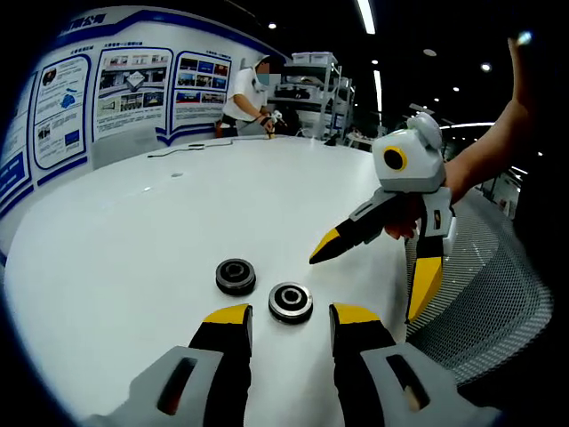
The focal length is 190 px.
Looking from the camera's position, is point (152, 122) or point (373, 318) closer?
point (373, 318)

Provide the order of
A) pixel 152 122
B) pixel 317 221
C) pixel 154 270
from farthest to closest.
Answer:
1. pixel 152 122
2. pixel 317 221
3. pixel 154 270

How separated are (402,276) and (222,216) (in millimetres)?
304

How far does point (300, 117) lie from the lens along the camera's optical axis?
2421 millimetres

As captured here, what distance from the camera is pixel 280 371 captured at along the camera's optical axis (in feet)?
0.38

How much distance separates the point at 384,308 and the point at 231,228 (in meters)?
0.24

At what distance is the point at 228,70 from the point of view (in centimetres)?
203.2

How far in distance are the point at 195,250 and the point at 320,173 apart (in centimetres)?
49.0

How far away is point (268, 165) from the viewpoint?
64.4 cm

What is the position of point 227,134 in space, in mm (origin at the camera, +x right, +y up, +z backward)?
(-569, 776, -1571)

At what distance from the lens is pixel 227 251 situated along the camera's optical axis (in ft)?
0.79

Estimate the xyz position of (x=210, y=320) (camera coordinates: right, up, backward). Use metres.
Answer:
(-0.042, -0.055, -0.084)

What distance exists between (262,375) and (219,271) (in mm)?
114

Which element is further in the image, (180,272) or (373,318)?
(180,272)

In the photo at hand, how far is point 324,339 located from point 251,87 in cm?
170.4

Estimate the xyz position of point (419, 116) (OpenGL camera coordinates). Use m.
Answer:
(0.134, 0.104, -0.137)

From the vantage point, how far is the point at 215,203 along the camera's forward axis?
35.4 centimetres

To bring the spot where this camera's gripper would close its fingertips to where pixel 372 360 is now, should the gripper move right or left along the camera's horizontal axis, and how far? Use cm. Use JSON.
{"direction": "right", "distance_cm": 2.7}

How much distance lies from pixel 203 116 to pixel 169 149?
1.72 metres

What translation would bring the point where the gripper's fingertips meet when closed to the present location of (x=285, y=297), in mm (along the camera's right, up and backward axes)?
(-6, -16, -51)

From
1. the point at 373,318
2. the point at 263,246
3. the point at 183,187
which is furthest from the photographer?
the point at 183,187

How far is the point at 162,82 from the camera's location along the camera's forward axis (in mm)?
1339

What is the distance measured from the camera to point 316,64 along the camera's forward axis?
72.19 inches

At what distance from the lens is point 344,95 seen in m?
2.91

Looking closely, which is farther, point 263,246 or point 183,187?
point 183,187

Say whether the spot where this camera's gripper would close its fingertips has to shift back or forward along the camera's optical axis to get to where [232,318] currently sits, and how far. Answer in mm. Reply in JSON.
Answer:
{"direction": "back", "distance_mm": 27}

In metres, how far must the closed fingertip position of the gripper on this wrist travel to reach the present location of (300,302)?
0.05
